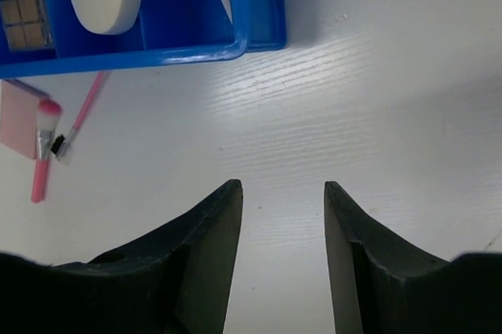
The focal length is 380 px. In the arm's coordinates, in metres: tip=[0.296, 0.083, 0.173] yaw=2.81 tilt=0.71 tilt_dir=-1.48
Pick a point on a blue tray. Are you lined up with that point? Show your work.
Blue tray: at (183, 26)
Where the gripper would land if lowered straight down: (358, 121)
Offset right in the image ≈ -0.136 m
Offset up in the image ≈ 0.073 m
Image right, in the arm's axes = (cos(yaw), sin(yaw)) = (cos(2.81), sin(2.81)) = (-0.946, 0.326)
Image up, in the arm's axes = (-sin(yaw), cos(yaw)) = (-0.326, -0.946)
Move = offset right × image right + offset up × image up = -0.136 × (-0.946, 0.326) + 0.073 × (-0.326, -0.946) = (0.105, -0.113) m
Target = tip + move = (0.296, 0.083) + (0.105, -0.113) = (0.401, -0.030) m
Length of the move = √(0.105² + (-0.113)²) = 0.154 m
Lined up (within 0.02 m)? 0.154 ≥ 0.02, so no
